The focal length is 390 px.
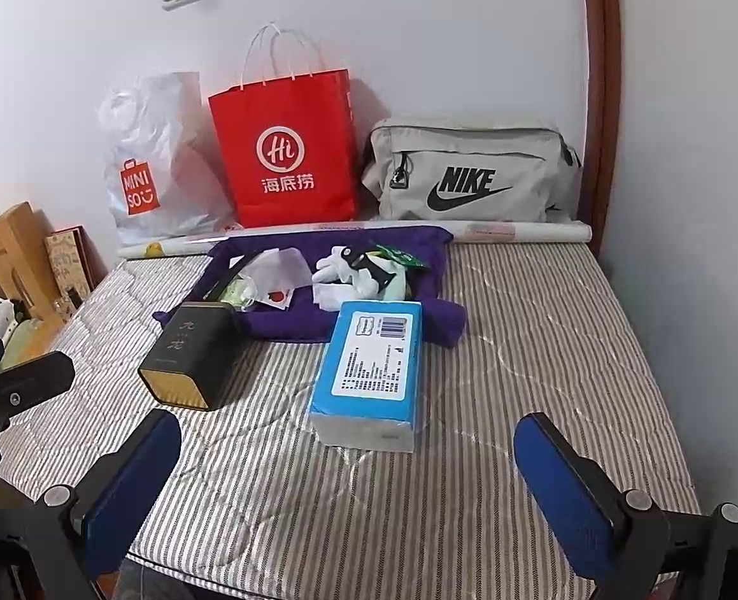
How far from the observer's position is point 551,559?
250mm

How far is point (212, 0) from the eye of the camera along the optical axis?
554 mm

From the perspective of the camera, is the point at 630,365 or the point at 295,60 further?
the point at 295,60

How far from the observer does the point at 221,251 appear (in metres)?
0.618

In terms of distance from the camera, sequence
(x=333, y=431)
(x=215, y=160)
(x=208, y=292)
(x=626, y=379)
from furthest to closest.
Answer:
(x=215, y=160)
(x=208, y=292)
(x=626, y=379)
(x=333, y=431)

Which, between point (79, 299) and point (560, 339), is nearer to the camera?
point (560, 339)

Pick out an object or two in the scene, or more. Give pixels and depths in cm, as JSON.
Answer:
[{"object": "purple cloth", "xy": [302, 312], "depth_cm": 47.1}, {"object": "dark tin", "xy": [191, 355], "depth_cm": 38.7}, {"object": "blue tissue pack", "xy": [372, 371], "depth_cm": 35.9}]

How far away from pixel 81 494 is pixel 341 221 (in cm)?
67.9

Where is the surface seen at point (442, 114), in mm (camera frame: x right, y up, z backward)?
(145, 359, -693)

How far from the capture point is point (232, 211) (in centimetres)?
73.7

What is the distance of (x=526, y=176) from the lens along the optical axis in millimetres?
599

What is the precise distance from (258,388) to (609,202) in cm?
75.9

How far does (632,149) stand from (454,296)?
46.9cm

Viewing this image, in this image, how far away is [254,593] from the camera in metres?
0.255

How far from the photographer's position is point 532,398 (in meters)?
0.386

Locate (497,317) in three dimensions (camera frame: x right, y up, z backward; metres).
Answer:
(0.168, -0.023, -0.494)

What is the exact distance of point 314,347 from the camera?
0.479m

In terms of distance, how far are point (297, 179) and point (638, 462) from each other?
0.659 metres
